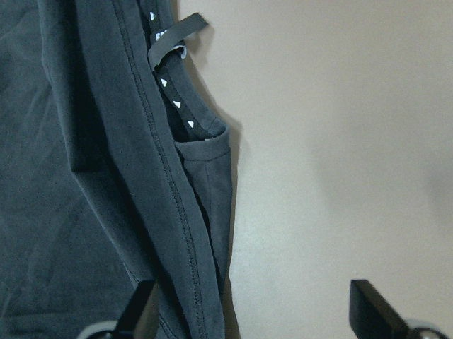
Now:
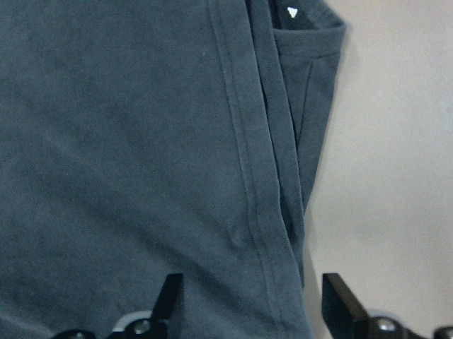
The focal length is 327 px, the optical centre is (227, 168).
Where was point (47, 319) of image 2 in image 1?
out of view
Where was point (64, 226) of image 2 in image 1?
out of view
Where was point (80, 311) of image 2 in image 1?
out of view
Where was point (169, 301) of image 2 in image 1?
on the gripper
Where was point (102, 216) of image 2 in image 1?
out of view
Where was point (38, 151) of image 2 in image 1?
out of view
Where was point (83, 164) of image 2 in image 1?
out of view
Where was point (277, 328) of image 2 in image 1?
out of view
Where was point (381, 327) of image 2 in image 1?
on the gripper
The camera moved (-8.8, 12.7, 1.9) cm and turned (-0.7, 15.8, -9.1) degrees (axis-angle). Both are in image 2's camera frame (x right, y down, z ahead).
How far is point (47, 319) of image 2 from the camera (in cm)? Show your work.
Same point in image 1: out of view, so can't triangulate
Depth ≈ 20.2 cm
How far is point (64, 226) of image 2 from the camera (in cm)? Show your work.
Same point in image 1: out of view, so can't triangulate
Depth ≈ 20.4 cm
